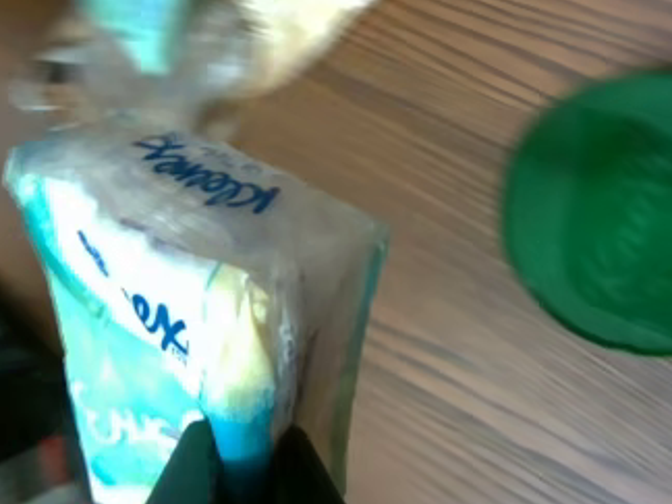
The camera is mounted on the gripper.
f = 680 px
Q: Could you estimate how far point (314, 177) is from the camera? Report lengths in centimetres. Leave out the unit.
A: 31.8
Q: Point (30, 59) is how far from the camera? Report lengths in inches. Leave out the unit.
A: 17.7
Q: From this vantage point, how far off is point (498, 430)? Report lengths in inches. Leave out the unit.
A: 11.4
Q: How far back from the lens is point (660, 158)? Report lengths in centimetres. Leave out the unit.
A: 14.9
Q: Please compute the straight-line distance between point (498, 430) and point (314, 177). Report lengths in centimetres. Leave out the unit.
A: 13.6
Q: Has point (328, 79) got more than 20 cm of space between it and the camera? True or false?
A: True
